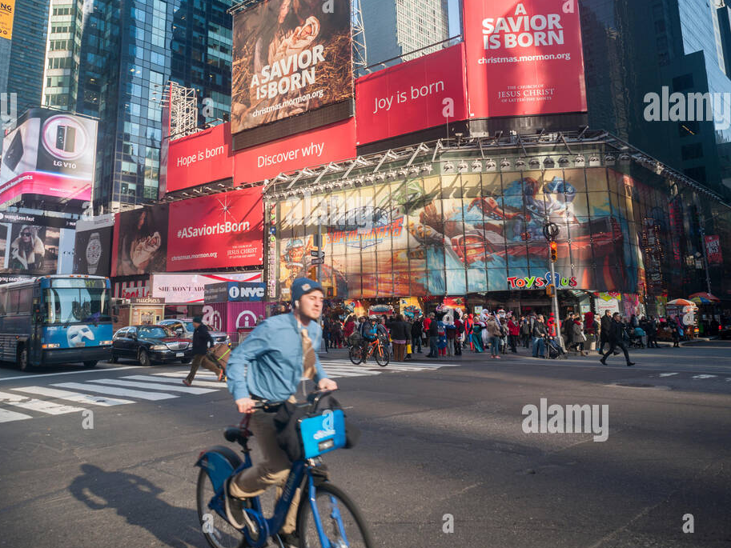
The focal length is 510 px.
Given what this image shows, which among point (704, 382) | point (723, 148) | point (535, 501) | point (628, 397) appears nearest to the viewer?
point (535, 501)

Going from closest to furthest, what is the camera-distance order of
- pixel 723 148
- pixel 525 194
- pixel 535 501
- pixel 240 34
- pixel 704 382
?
pixel 535 501 < pixel 704 382 < pixel 525 194 < pixel 240 34 < pixel 723 148

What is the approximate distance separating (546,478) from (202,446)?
4211mm

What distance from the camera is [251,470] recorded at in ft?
11.2

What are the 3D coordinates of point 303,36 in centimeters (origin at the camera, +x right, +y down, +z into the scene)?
(-489, -1866, 3869)

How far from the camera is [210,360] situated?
556 inches

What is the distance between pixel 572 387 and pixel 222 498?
9892 millimetres

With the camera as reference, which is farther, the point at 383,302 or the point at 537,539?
the point at 383,302

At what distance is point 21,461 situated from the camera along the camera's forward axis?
613cm

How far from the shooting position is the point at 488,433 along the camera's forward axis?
7406mm

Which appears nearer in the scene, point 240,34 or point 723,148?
point 240,34

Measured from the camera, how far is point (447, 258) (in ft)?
121

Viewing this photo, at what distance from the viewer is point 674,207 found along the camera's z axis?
4733 centimetres

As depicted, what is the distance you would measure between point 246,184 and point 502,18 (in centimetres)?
2625

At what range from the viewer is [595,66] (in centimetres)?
7202

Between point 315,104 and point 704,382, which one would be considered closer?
point 704,382

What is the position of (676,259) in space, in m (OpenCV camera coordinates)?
(26.77, -1.35, 46.16)

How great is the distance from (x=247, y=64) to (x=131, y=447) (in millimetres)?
42690

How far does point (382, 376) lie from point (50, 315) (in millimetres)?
11382

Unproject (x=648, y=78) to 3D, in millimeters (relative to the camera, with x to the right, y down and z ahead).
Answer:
(43567, -30440, 80798)

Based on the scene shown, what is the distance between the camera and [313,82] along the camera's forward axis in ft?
128

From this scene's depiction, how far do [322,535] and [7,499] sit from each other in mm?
3672

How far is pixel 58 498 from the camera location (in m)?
4.80
